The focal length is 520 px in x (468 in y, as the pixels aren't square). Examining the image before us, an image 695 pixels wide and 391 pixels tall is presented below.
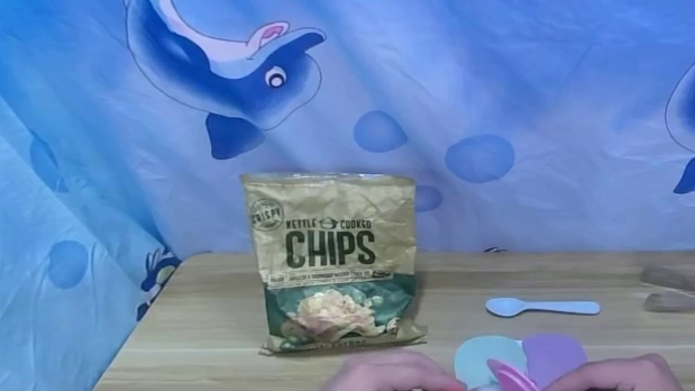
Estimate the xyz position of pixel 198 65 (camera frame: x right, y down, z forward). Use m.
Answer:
(-0.160, -0.163, 0.641)

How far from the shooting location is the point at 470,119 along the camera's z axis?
1.975 ft

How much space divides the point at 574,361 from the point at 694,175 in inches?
12.52

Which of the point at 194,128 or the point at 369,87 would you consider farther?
the point at 194,128

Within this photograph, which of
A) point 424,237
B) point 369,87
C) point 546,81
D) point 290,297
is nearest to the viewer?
point 546,81

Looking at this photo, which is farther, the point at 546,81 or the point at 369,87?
the point at 369,87

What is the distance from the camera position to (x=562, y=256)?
761 mm

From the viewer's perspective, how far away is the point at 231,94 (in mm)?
668

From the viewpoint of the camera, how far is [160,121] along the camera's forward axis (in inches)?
28.55

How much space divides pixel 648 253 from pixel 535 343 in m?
0.345

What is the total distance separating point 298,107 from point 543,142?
0.988ft

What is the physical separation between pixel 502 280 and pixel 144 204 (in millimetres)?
529

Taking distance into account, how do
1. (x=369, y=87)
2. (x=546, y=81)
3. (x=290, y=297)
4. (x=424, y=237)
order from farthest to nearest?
(x=424, y=237) > (x=290, y=297) > (x=369, y=87) > (x=546, y=81)

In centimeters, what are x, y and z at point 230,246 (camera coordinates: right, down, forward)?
(-17.5, 8.6, 91.7)

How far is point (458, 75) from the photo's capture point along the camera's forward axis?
562 millimetres

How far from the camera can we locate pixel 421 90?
589 mm

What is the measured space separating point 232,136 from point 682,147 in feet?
1.854

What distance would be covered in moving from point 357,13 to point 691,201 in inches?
19.74

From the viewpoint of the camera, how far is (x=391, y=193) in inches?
25.79

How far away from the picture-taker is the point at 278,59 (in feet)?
2.054

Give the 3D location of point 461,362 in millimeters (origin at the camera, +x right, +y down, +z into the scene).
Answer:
(109, 179, 507)

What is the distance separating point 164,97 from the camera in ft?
2.296
